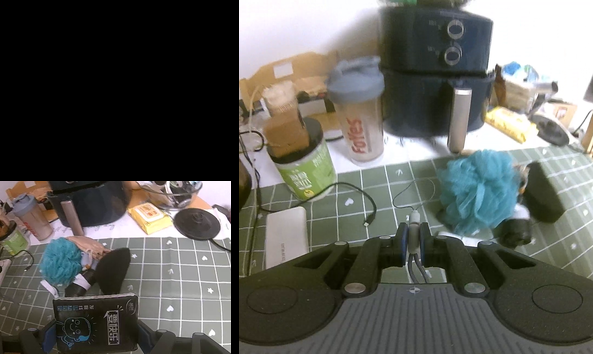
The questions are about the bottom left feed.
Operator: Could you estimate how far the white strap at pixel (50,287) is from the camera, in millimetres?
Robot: 464
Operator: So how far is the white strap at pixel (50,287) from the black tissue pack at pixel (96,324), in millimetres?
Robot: 365
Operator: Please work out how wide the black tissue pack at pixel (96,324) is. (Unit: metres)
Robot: 0.062
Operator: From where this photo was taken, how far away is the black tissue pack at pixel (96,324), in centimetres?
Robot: 12.4
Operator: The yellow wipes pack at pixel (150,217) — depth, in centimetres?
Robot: 45.8
